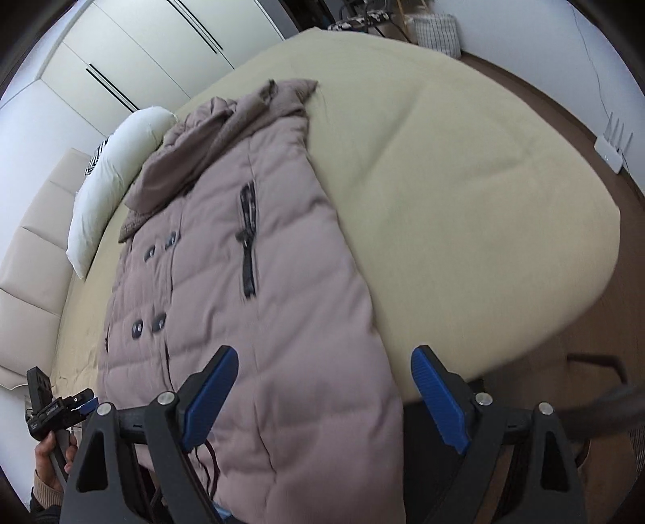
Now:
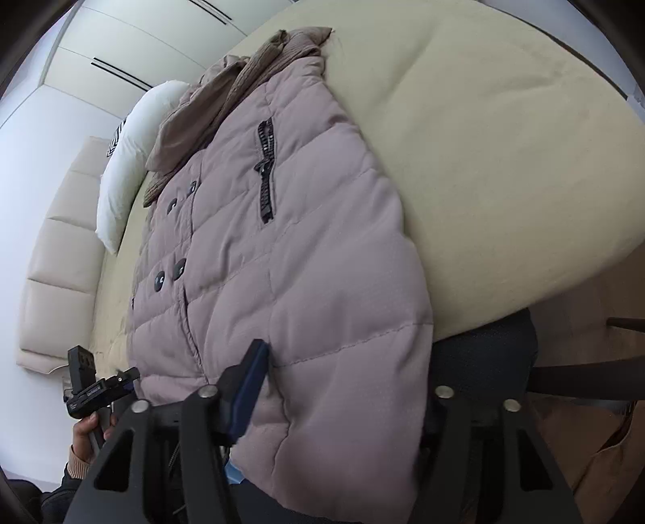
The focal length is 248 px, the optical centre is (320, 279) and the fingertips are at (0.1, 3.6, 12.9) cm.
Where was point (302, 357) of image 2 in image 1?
[287, 423]
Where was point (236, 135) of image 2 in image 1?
[218, 194]
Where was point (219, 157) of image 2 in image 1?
[201, 214]
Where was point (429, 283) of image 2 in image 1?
[392, 368]
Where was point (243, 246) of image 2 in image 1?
[226, 317]
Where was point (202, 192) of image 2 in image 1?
[183, 250]
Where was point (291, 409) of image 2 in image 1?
[277, 462]
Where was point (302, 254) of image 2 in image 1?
[285, 338]
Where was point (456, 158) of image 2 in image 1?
[422, 254]
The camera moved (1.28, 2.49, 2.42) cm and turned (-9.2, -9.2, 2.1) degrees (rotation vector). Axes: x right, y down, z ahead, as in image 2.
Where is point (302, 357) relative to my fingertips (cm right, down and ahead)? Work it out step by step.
In image 1: (287, 423)
Lens distortion: too large to triangulate
Estimated depth ≈ 11.2 cm
Right of the camera ≈ -0.8 cm
Down from the camera ≈ 3.7 cm
Offset = (right, down, depth) - fingertips = (-0.8, 3.7, 11.2) - (0.1, 3.6, 12.9) = (-0.9, 0.1, -1.7) cm
If I closed now, would that point be between the fingertips? yes
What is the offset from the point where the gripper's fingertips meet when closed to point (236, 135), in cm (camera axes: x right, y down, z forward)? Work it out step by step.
In image 1: (218, 194)
Lens distortion: too large to triangulate
Estimated depth ≈ 23.2 cm
Right of the camera ≈ -9.4 cm
Down from the camera ≈ -16.1 cm
Offset = (right, down, depth) - fingertips = (-9.4, -16.1, 23.2) - (0.1, 3.6, 12.9) = (-9.5, -19.7, 10.3) cm
If I closed now, would that point be between the fingertips? no
